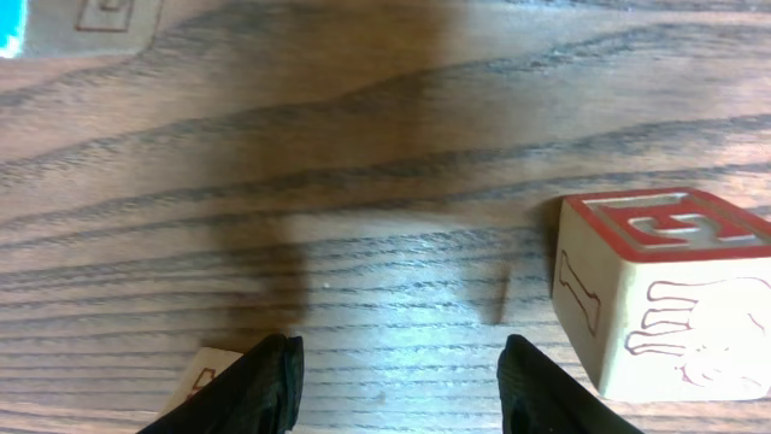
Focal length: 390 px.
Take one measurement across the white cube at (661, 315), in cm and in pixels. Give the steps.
Physical size ≈ 4.3 cm
Endpoints: (661, 189), (661, 400)
Apparent size = 400 - 189 = 211 px
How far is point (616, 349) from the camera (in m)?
0.069
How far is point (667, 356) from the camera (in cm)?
6.8
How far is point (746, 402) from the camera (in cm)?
11.2
